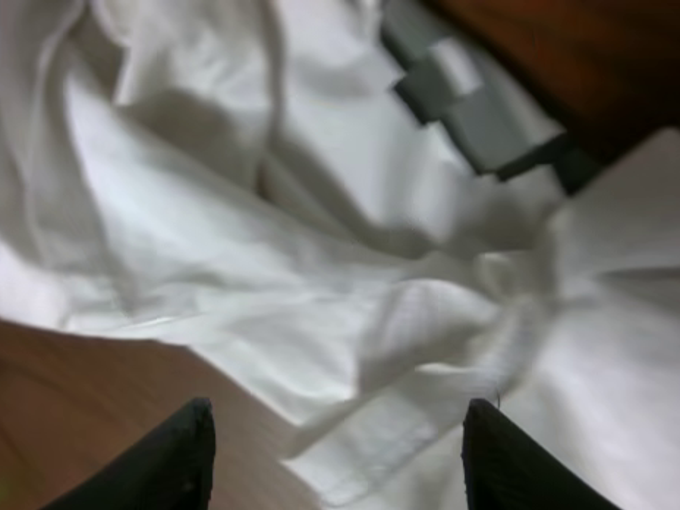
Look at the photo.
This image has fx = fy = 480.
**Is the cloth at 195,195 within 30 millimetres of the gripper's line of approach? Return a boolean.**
False

